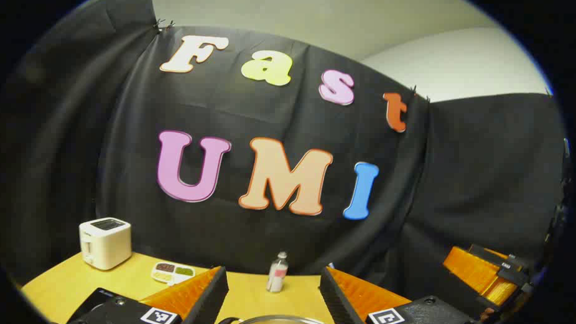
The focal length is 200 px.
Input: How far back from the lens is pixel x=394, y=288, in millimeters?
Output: Around 655mm
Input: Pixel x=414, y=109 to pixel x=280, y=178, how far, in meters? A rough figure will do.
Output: Around 0.79m
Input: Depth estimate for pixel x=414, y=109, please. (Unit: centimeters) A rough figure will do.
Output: Around 84cm
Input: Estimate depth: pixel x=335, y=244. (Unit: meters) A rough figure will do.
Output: Around 0.76m
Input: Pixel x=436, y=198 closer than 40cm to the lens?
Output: No
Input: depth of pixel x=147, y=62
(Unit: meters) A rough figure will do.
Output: Around 0.67m
